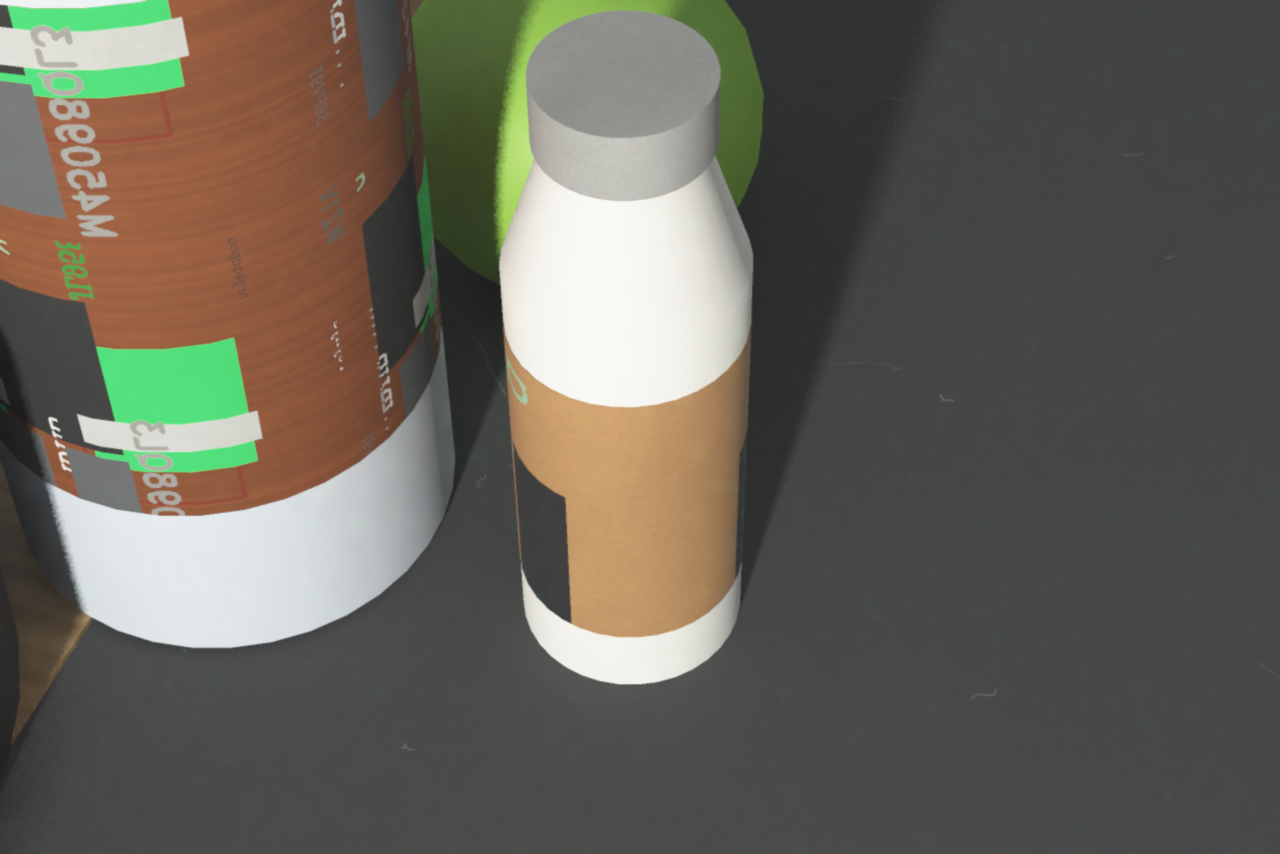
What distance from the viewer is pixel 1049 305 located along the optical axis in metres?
0.522

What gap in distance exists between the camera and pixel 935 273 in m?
0.528

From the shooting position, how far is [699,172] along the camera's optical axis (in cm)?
37.4

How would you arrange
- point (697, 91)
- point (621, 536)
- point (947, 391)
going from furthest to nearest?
1. point (947, 391)
2. point (621, 536)
3. point (697, 91)

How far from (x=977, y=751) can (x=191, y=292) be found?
0.550 ft

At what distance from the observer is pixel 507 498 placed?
0.487 metres

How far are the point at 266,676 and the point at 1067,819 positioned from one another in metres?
0.152

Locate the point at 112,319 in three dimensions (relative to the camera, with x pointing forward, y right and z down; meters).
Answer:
(0.393, -0.086, -0.018)

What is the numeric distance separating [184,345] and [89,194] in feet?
0.118

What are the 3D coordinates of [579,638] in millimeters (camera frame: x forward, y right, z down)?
(450, -11, 39)

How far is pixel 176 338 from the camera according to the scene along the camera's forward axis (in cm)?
39.7

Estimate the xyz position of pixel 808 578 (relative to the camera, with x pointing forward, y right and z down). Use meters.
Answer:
(0.473, 0.033, 0.030)

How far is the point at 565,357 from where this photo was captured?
392 millimetres

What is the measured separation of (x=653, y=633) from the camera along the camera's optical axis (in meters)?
0.445

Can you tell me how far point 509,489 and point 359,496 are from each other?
0.050m

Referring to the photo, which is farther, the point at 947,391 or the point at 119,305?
the point at 947,391

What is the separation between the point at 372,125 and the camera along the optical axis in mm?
393

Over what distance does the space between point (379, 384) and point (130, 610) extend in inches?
2.77

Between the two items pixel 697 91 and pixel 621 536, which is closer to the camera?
pixel 697 91

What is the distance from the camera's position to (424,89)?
1.584 feet

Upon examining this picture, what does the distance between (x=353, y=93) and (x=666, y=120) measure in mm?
54

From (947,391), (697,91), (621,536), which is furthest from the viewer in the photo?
(947,391)

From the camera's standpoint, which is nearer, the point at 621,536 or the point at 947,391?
the point at 621,536
